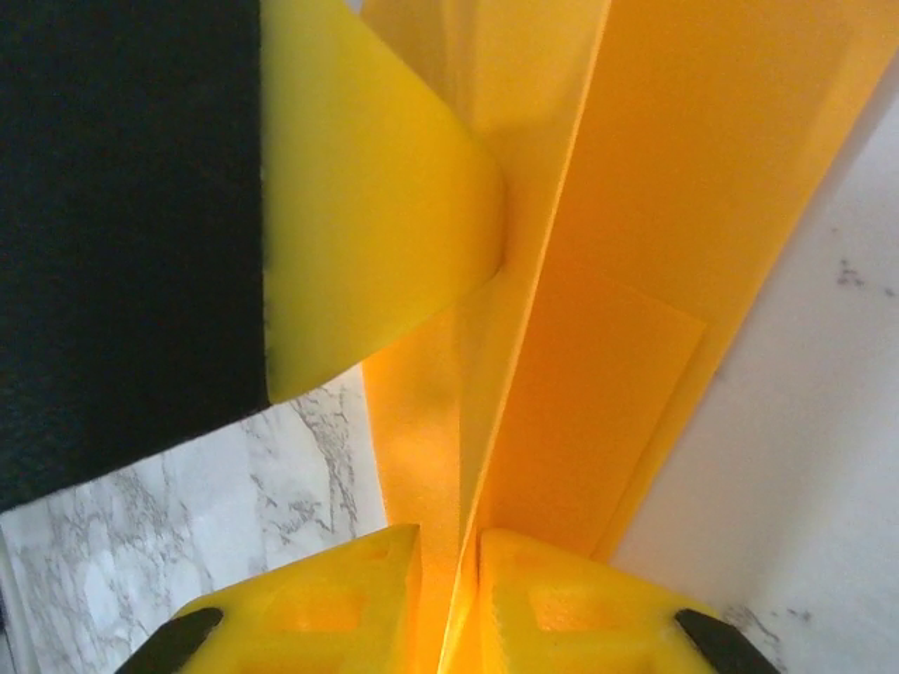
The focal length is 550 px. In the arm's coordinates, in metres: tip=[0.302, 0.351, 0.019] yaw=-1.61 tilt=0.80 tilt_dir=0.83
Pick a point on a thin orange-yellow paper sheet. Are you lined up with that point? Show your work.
Thin orange-yellow paper sheet: at (531, 410)
Spot straight below the gripper: (467, 548)
Gap right in the picture ~ 0.012 m
Gap up in the picture ~ 0.025 m
Picture right, in the arm's axes = (cos(yaw), sin(yaw)) = (cos(-1.61), sin(-1.61)) = (-0.039, -0.999)
Picture up, in the arm's axes = (-sin(yaw), cos(yaw)) = (0.999, -0.039)
Move = gap right * picture right + gap up * picture up = 0.012 * (-0.039, -0.999) + 0.025 * (0.999, -0.039) = (0.025, -0.013) m
New position = tip + move = (0.302, 0.351) + (0.025, -0.013) = (0.327, 0.338) m
Length of the move = sqrt(0.025**2 + (-0.013)**2) = 0.028 m
Lined up (within 0.02 m)? 0.028 >= 0.02, so no
